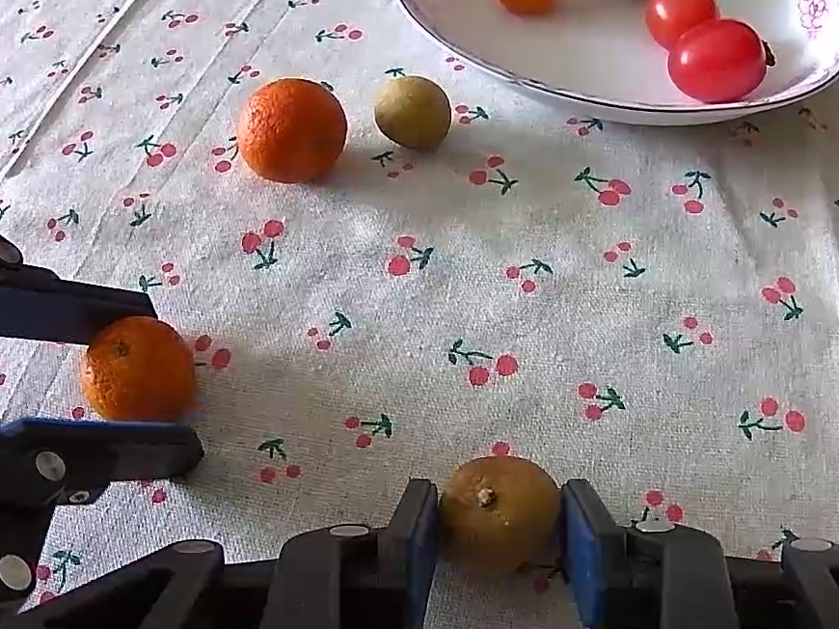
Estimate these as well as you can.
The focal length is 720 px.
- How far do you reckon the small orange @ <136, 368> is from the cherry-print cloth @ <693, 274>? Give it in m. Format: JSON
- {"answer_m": 0.154}
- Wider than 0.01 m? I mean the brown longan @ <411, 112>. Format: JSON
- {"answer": true}
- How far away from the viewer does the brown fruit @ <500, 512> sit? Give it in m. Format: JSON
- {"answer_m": 0.129}
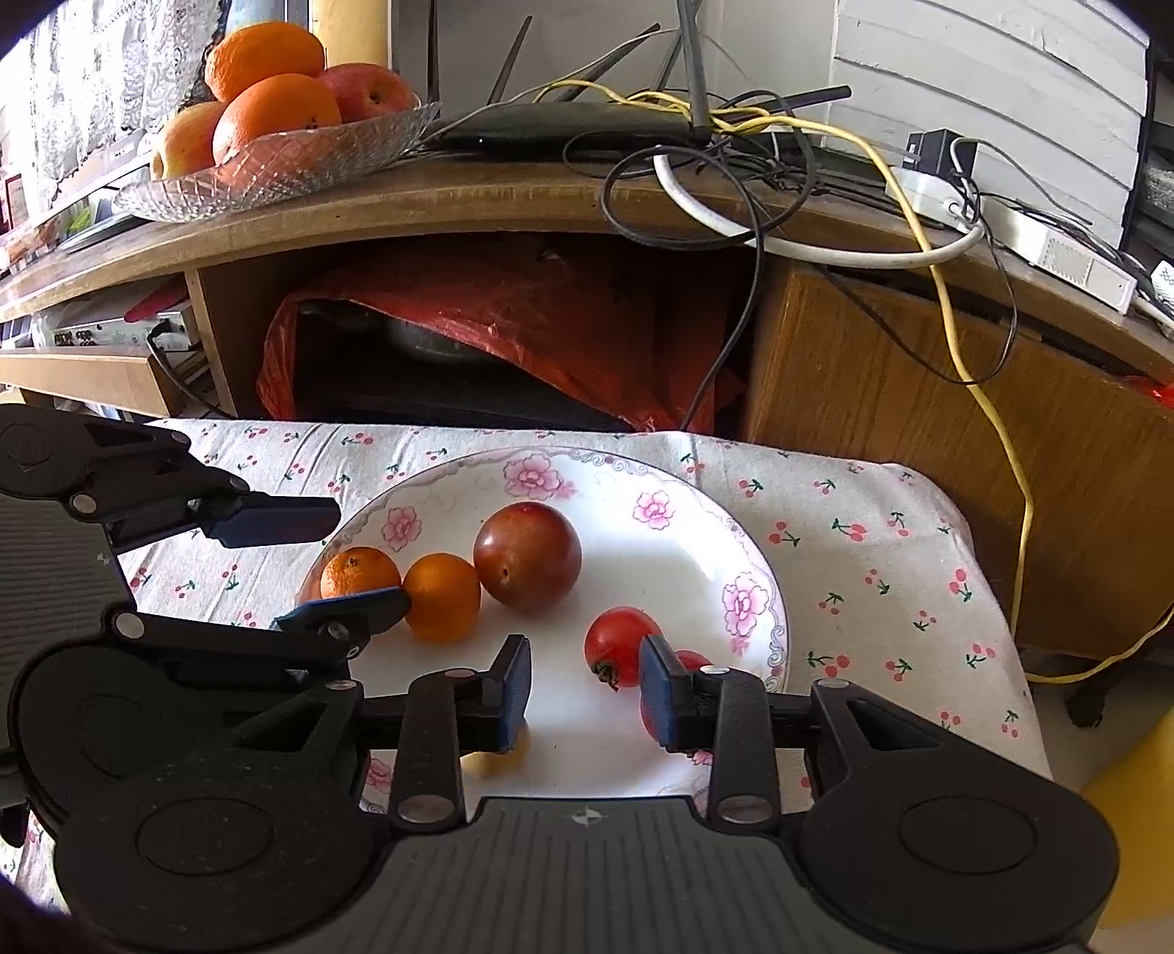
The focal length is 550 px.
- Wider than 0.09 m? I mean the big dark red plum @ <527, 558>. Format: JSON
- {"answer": false}
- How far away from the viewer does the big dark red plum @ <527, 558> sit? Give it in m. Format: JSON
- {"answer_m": 0.195}
